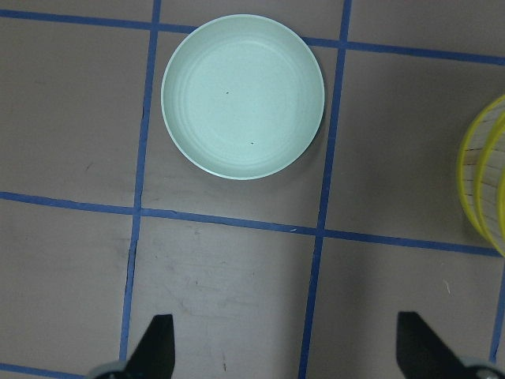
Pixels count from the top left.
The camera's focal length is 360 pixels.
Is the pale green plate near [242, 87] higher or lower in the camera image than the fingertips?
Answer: higher
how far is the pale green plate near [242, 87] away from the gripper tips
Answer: approximately 14.2 inches
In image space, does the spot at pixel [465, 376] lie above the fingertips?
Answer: no
